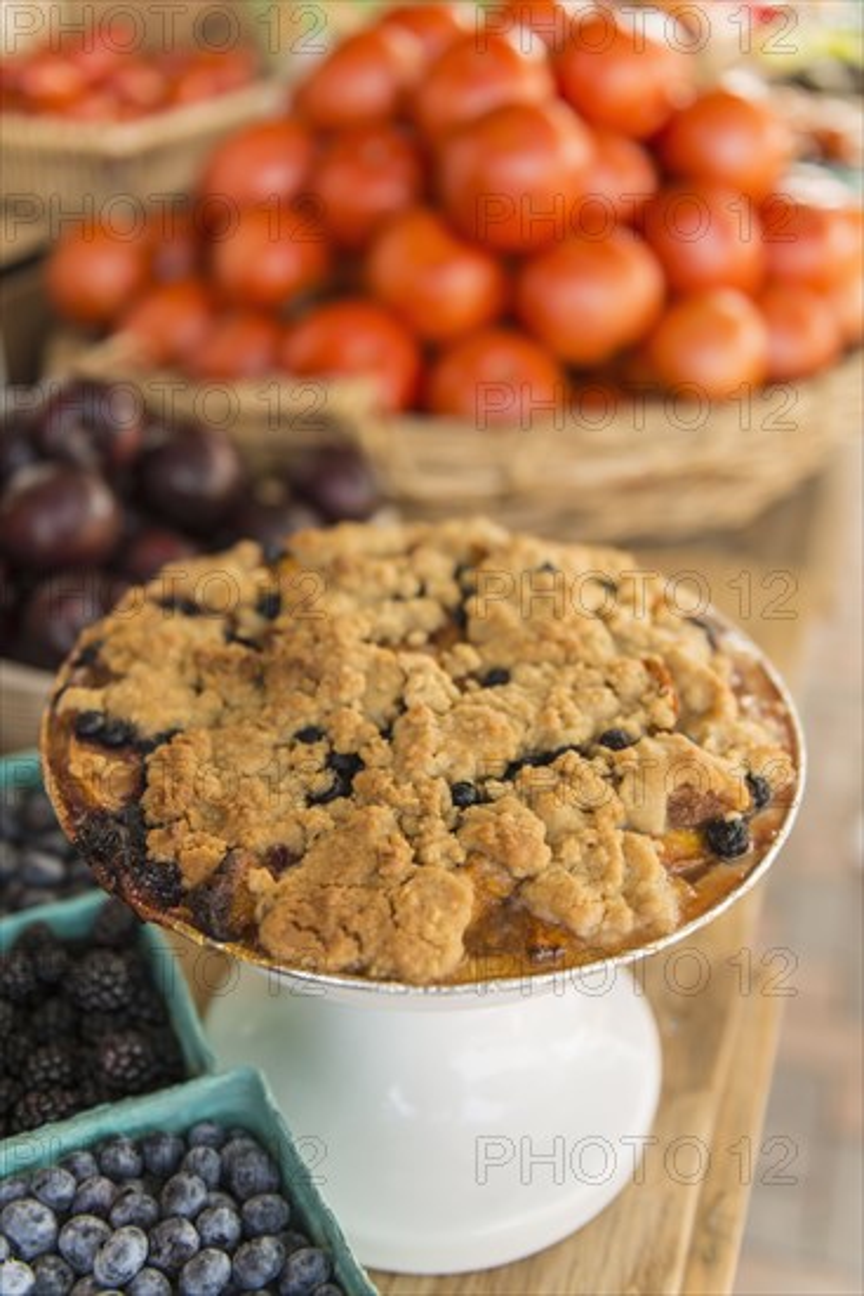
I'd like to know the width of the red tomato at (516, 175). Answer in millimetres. 76 millimetres
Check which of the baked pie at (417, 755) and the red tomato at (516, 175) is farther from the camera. the red tomato
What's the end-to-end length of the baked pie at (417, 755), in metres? 0.242 metres
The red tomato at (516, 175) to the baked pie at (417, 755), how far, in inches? 16.0 inches
